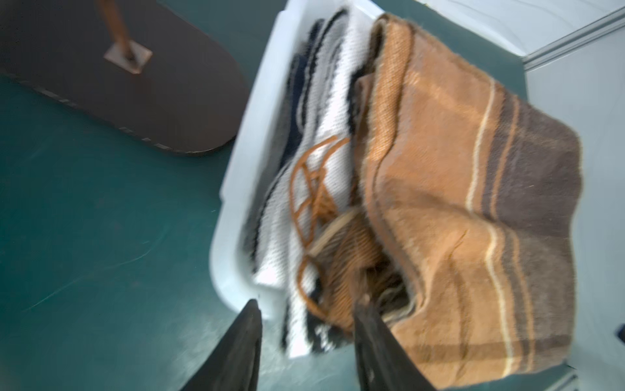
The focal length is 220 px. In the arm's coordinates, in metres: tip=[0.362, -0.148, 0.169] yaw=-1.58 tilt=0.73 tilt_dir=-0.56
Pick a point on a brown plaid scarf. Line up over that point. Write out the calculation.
Brown plaid scarf: pixel (469, 180)
Spot straight below the gripper: (276, 285)
Error right in the image ≈ 0.156 m
Error up in the image ≈ 0.070 m
Image right, in the arm's axes = (cos(yaw), sin(yaw)) = (cos(-1.58), sin(-1.58)) = (-0.009, -1.000)
Image up, in the arm's axes = (-sin(yaw), cos(yaw)) = (1.000, -0.009)
Move = error right * image right + error up * image up = 0.156 * (-0.009, -1.000) + 0.070 * (1.000, -0.009) = (0.069, -0.157) m
New position = tip + move = (0.362, -0.148) + (0.069, -0.157) = (0.431, -0.305) m
Length of the move = sqrt(0.069^2 + (-0.157)^2) = 0.171 m
Lined up to begin with (within 0.02 m)? 0.171 >= 0.02, so no
